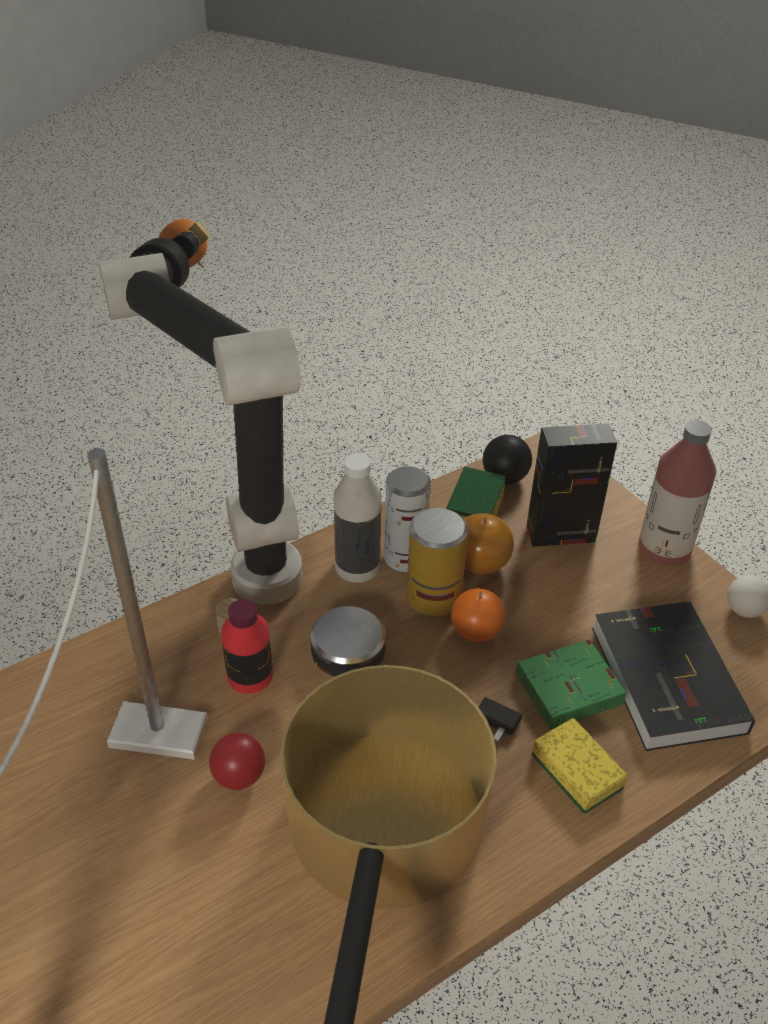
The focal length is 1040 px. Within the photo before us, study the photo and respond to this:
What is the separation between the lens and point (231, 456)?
2557mm

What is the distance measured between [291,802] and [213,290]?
2.400 m

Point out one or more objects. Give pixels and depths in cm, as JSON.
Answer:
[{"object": "bottle", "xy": [357, 521], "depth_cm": 120.8}, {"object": "book", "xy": [671, 676], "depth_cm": 114.8}]

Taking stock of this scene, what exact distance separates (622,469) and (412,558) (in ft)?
4.817

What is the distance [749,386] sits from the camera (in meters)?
2.804

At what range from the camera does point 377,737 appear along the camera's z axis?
1.110 metres

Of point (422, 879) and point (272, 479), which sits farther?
point (272, 479)

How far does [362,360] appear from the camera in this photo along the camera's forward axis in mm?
2864

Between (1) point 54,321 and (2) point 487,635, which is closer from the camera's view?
(2) point 487,635

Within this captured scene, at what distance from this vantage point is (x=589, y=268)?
127.74 inches

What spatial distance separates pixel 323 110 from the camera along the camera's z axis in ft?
13.455

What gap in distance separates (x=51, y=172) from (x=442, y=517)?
3.019m

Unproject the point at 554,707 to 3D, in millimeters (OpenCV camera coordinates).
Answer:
(183, 210, 1119)

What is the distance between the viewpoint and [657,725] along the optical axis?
1.101 meters

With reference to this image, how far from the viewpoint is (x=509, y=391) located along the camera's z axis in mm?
2770

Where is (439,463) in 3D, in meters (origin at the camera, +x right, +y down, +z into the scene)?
(0.136, -0.118, 2.551)

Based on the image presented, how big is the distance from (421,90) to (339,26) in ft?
1.720

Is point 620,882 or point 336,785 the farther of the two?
point 620,882
